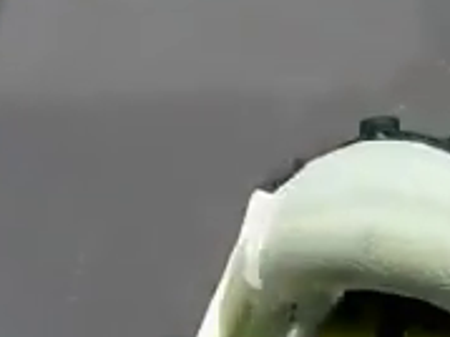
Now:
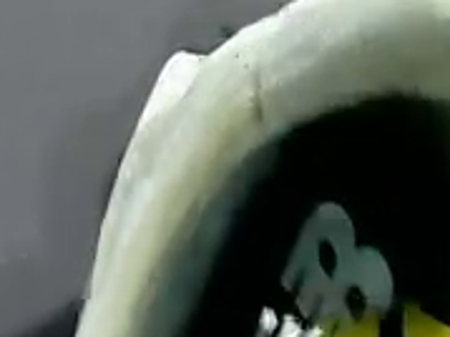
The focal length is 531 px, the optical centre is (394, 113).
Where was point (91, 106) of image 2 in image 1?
[199, 236]
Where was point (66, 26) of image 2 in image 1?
[165, 166]
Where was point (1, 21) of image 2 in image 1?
[106, 168]
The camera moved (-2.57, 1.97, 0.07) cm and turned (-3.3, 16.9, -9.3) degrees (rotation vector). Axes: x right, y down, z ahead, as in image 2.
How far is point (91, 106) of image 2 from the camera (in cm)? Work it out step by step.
In image 1: (199, 236)
Lens distortion: too large to triangulate
Estimated depth ≈ 14.4 cm
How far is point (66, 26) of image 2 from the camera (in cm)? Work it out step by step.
In image 1: (165, 166)
Lens distortion: too large to triangulate
Estimated depth ≈ 14.4 cm
